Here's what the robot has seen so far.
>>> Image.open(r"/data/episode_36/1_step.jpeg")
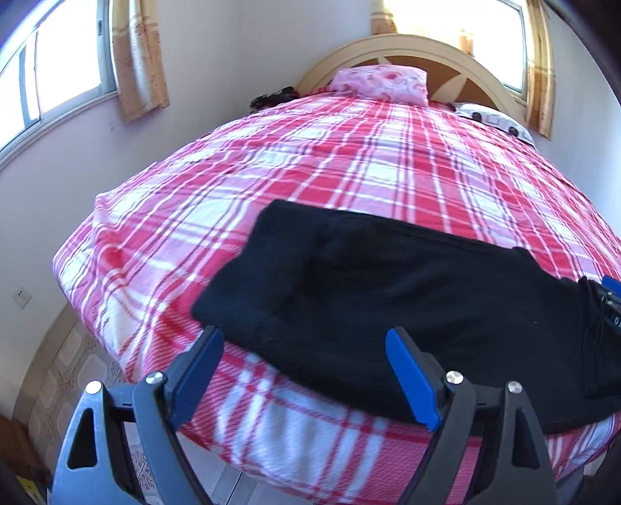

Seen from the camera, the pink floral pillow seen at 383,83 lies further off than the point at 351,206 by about 711 mm.
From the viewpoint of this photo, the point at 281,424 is 110 mm away.
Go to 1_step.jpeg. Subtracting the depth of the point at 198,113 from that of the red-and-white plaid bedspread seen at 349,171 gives -948 mm.
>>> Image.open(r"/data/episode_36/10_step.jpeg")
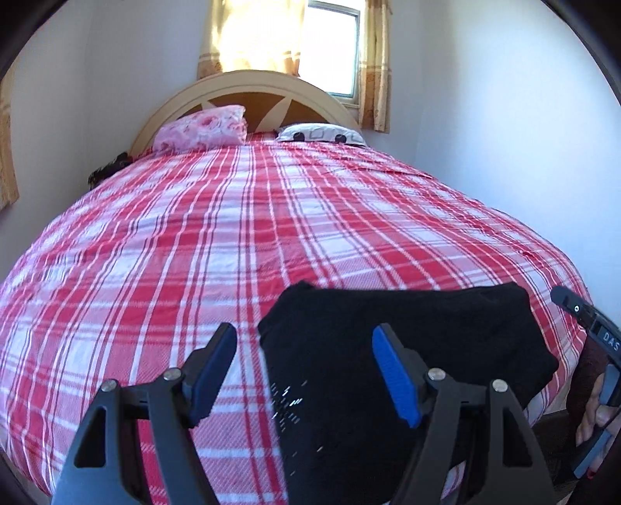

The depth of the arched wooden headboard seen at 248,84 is 1332 mm.
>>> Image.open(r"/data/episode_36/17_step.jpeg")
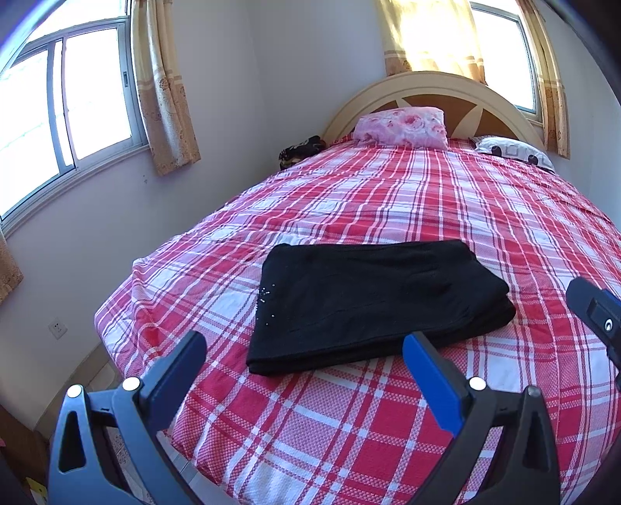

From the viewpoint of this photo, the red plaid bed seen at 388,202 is 493 mm away.
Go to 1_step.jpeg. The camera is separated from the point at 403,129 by 475 mm.
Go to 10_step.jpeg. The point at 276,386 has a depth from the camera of 167 mm.
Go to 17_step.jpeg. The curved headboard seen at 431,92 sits 1174 mm from the camera.
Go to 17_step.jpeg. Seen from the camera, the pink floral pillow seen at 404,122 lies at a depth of 1069 mm.
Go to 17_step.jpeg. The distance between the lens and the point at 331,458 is 141 mm.
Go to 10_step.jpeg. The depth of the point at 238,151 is 1031 mm.
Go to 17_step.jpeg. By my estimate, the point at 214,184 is 1495 mm from the camera.
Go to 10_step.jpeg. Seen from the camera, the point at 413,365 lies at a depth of 79 mm.
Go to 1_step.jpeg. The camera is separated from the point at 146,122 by 951 mm.
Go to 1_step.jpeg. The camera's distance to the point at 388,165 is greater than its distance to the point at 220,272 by 172 mm.
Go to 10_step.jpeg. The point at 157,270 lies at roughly 292 mm from the camera.
